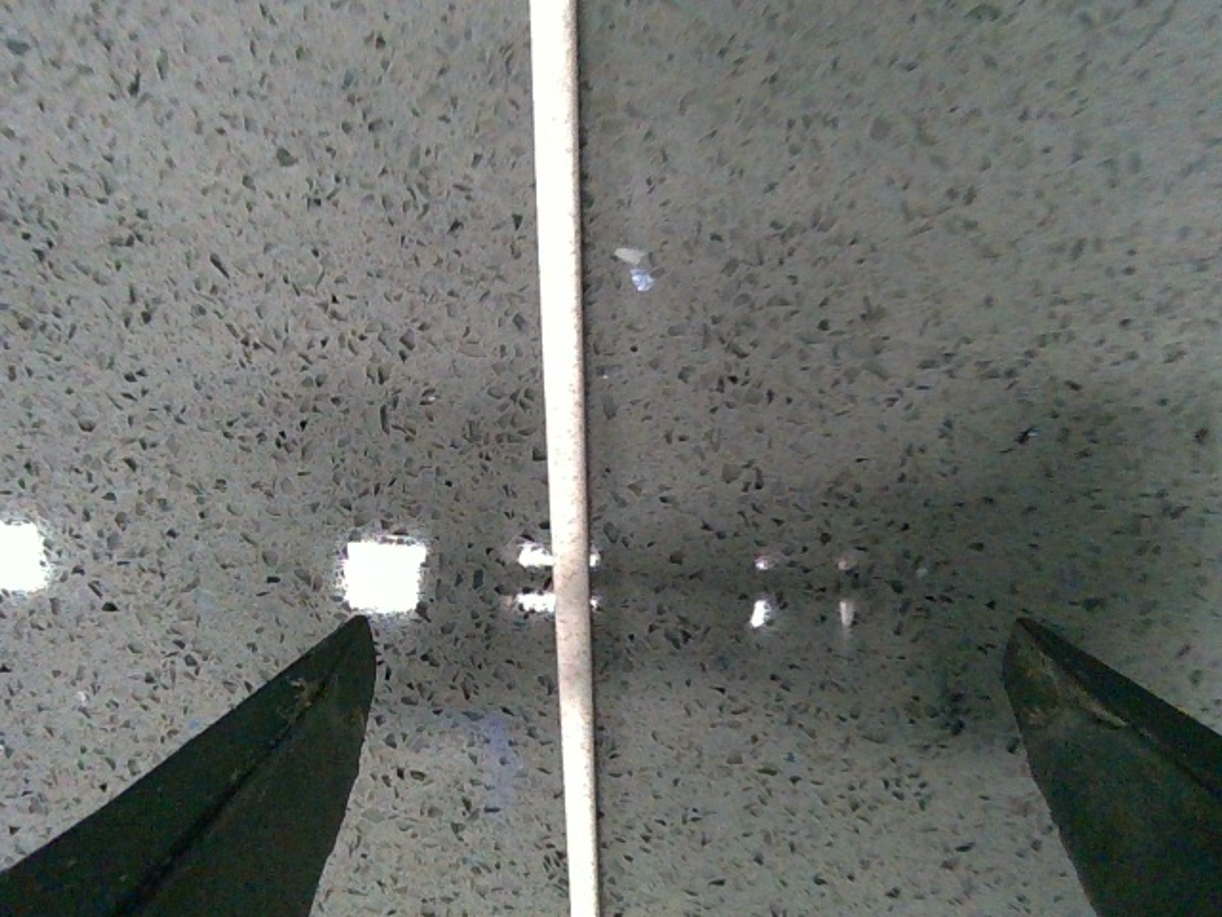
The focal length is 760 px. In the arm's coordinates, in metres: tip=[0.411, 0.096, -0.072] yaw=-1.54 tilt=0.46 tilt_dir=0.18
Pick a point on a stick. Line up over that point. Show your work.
Stick: at (564, 459)
Where the gripper would land: (670, 592)
Gap right in the picture: about -0.017 m
Gap up in the picture: about 0.023 m
Picture right, in the arm's axes = (cos(yaw), sin(yaw)) = (cos(-1.54), sin(-1.54)) = (0.031, -1.000)
Picture up, in the arm's axes = (-sin(yaw), cos(yaw)) = (1.000, 0.031)
Move = gap right * picture right + gap up * picture up = -0.017 * (0.031, -1.000) + 0.023 * (1.000, 0.031) = (0.022, 0.018) m
Target = tip + move = (0.411, 0.096) + (0.022, 0.018) = (0.433, 0.114) m
Distance to move = sqrt(0.022^2 + 0.018^2) = 0.028 m
Lined up to begin with (within 0.02 m)? 0.028 >= 0.02, so no
